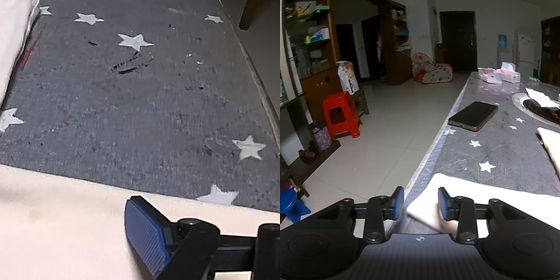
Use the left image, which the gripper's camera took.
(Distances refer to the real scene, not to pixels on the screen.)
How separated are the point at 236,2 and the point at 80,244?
2.694 metres

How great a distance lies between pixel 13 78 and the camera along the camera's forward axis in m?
0.242

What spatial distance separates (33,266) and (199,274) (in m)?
0.091

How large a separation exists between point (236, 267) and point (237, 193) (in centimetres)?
11.7

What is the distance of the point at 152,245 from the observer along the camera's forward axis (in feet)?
0.362

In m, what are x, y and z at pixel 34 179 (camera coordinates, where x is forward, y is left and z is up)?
(0.167, 0.048, -0.019)

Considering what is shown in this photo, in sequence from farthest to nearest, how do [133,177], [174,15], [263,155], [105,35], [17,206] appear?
[174,15]
[105,35]
[263,155]
[133,177]
[17,206]

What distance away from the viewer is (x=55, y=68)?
0.856 feet

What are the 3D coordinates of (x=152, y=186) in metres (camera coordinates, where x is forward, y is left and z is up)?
(0.201, -0.007, -0.025)

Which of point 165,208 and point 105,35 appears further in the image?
point 105,35

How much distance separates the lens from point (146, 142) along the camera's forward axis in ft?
0.737

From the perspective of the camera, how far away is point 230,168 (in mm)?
224

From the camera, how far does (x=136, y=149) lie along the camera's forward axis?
219mm

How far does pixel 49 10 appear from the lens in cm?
33.1

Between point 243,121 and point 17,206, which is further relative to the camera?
point 243,121

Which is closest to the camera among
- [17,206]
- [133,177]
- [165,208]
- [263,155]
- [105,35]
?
[17,206]

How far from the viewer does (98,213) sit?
169mm

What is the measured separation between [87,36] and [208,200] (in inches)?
7.04

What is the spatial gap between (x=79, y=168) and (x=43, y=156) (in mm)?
21

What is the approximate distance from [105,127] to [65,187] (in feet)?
0.211

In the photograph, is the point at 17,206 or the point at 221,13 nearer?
the point at 17,206

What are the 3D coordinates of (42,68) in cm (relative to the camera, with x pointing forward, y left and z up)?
(25.8, 6.9, 5.1)

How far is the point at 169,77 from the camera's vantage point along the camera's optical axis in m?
0.284
